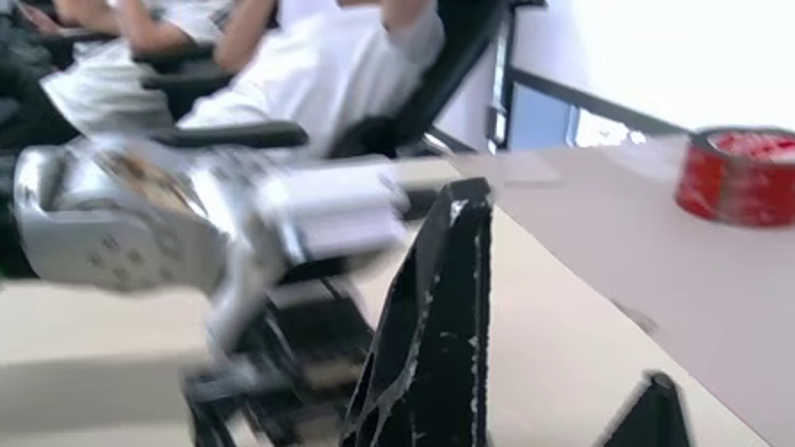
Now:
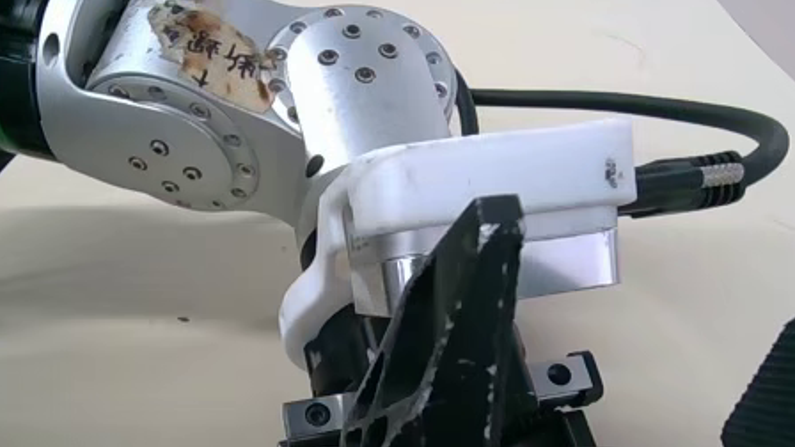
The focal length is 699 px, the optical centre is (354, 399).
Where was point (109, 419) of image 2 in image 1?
out of view
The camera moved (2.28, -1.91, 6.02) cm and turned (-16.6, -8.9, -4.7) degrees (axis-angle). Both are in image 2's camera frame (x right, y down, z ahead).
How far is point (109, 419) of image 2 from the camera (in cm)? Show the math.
Match in image 1: out of view, so can't triangulate
Depth by eye ~ 22.0 cm
